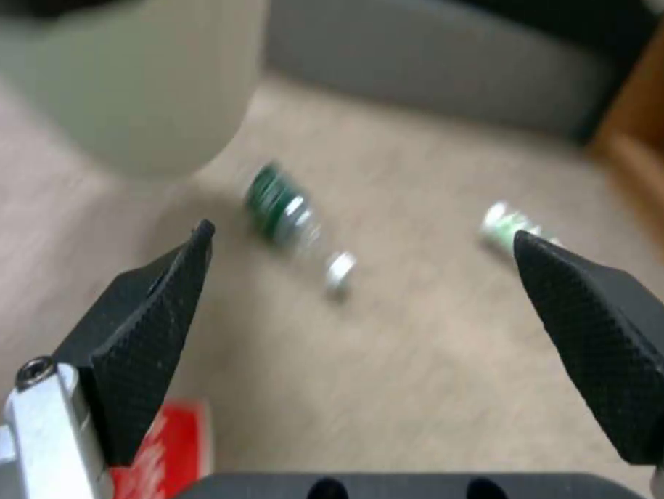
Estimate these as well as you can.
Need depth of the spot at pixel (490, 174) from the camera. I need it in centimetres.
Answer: ~64.8 cm
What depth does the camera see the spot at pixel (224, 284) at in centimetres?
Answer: ~38.9 cm
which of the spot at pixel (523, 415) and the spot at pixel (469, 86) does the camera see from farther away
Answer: the spot at pixel (469, 86)
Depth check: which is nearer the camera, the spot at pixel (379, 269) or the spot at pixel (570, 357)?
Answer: the spot at pixel (570, 357)
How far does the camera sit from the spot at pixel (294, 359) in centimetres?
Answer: ~35.3 cm
